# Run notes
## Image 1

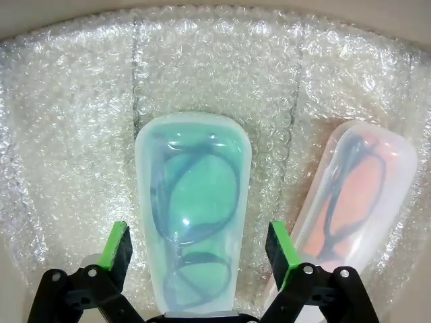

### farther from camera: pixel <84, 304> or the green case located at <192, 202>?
green case located at <192, 202>

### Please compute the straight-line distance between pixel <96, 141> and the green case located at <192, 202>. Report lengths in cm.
7.1

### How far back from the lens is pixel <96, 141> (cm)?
13.9

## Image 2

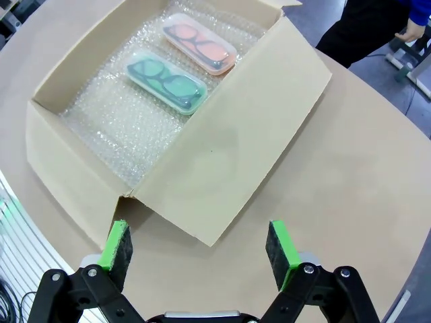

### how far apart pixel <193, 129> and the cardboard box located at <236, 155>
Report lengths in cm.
6.5

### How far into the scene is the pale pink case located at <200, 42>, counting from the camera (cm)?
38.7

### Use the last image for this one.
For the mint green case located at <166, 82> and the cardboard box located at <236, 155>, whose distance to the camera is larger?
mint green case

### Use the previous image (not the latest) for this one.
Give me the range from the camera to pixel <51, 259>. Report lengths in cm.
18.4

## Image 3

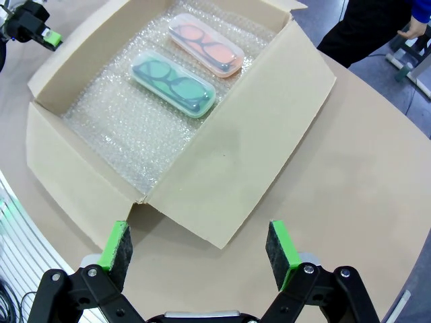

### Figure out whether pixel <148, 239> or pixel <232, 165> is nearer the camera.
pixel <232, 165>

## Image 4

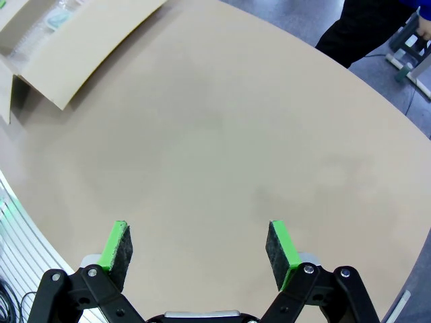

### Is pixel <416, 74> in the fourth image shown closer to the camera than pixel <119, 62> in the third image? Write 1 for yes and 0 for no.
0

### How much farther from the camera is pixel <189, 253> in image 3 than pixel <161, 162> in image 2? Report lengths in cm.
7.0

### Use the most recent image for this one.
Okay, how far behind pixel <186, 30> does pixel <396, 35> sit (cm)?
92.5

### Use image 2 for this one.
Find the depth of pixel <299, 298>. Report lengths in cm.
7.6

